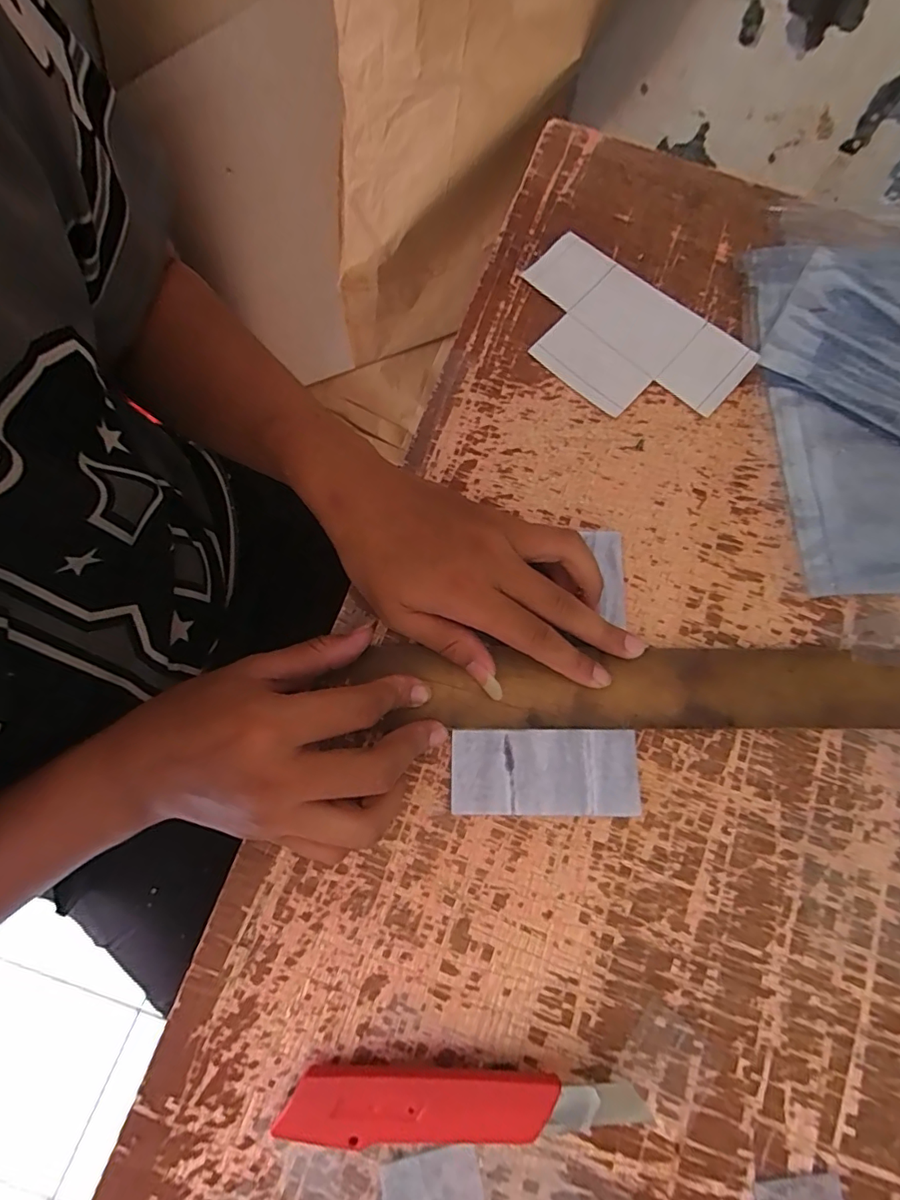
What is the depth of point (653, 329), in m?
0.37
